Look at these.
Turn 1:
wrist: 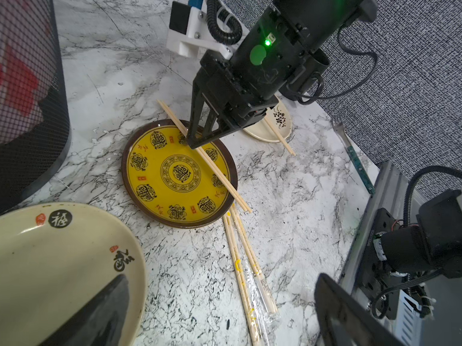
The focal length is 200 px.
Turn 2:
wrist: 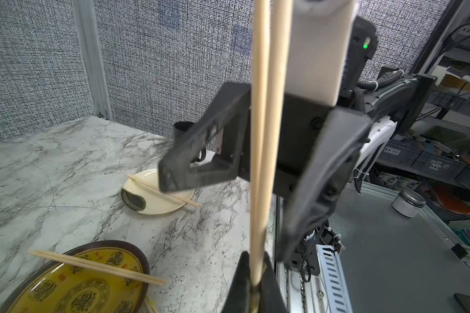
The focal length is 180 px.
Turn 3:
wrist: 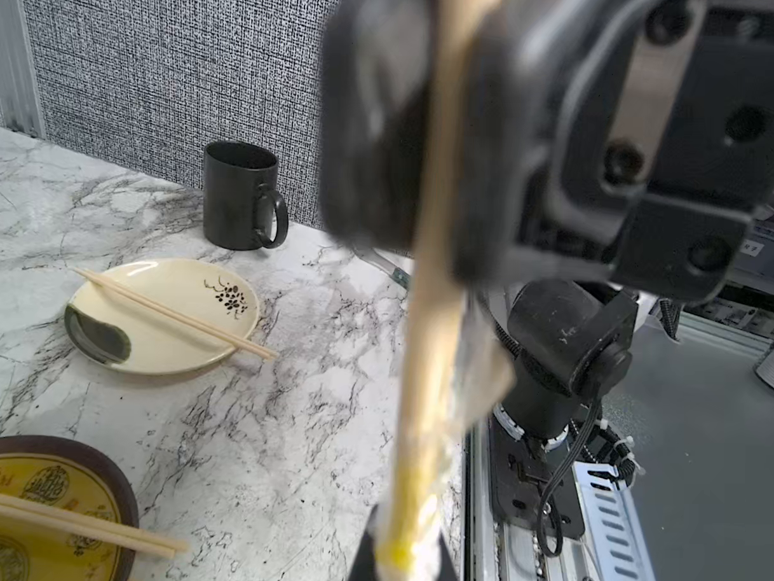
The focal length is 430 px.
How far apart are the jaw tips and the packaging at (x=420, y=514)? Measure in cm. ~4.0 cm
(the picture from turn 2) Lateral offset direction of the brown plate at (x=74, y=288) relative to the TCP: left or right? left
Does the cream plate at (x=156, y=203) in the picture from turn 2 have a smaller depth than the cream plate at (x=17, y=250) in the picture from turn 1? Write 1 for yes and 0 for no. 0
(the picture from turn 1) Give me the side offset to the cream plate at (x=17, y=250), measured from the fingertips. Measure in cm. 16.7 cm left
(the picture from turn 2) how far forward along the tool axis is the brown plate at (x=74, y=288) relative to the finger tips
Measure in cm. ~7.7 cm
